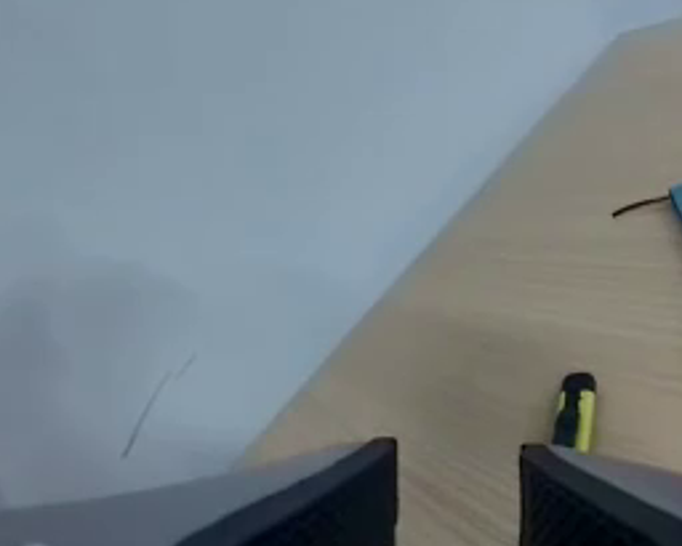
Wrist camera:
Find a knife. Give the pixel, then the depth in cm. <576, 414>, 14.2 centimeters
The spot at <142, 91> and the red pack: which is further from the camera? Red pack not visible.
